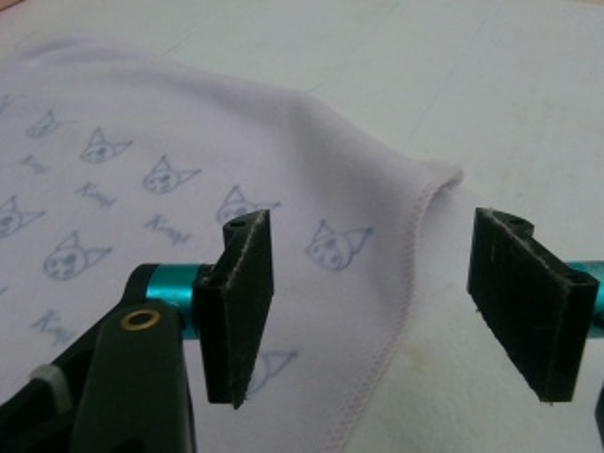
Question: The spot at (x=301, y=353) — depth in mm? Tell me briefly.
Answer: It's about 155 mm away.

Question: The spot at (x=218, y=116) — depth in mm? Tell me briefly.
Answer: It's about 257 mm away.

Question: The spot at (x=557, y=408) — depth in mm? Tell me briefly.
Answer: It's about 130 mm away.

Question: The spot at (x=489, y=401) — depth in mm? Tell me briefly.
Answer: It's about 135 mm away.

